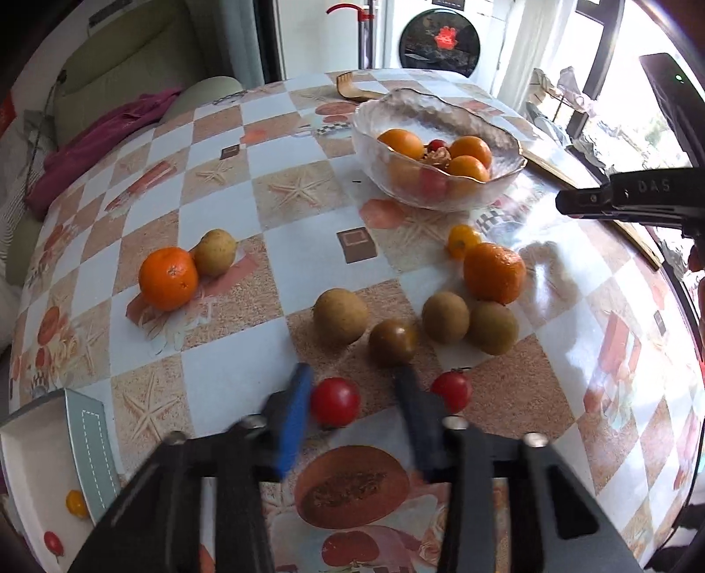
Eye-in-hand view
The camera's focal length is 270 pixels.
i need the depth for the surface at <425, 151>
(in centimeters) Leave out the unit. 17.8
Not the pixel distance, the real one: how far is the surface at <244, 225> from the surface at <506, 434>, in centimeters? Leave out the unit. 20.6
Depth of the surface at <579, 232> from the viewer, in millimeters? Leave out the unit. 181
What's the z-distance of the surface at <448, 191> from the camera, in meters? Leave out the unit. 0.142
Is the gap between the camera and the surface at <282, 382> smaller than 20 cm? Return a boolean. True
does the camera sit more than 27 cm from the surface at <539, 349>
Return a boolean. False
